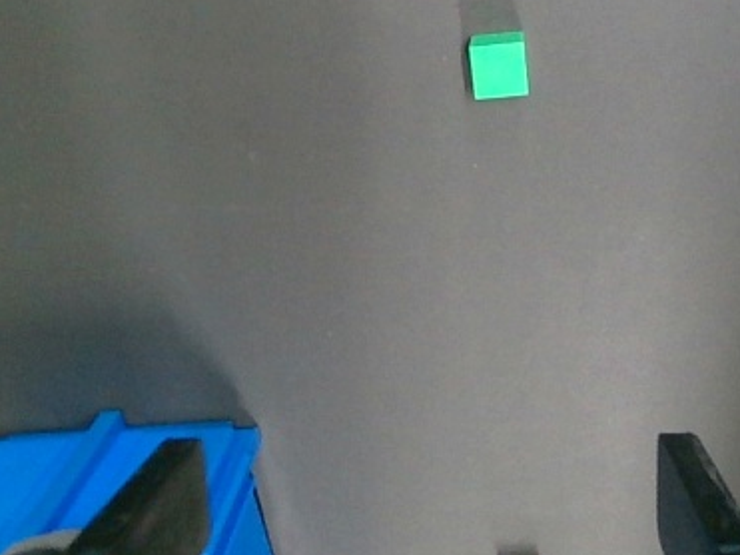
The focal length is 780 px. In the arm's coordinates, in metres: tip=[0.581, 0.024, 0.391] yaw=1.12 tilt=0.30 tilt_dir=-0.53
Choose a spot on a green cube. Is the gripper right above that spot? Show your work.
Green cube: at (497, 54)
Going straight down, the gripper lands at: (478, 78)
Gap right in the picture ~ 0.013 m
Gap up in the picture ~ 0.015 m
Picture right, in the arm's axes = (cos(yaw), sin(yaw)) = (cos(1.12), sin(1.12)) = (0.436, 0.900)
Picture up, in the arm's axes = (-sin(yaw), cos(yaw)) = (-0.900, 0.436)
Move = gap right * picture right + gap up * picture up = 0.013 * (0.436, 0.900) + 0.015 * (-0.900, 0.436) = (-0.008, 0.018) m
New position = tip + move = (0.581, 0.024) + (-0.008, 0.018) = (0.573, 0.042) m
Length of the move = sqrt((-0.008)**2 + 0.018**2) = 0.01970 m
Lined up (within 0.02 m)? 0.01970 < 0.02, so yes
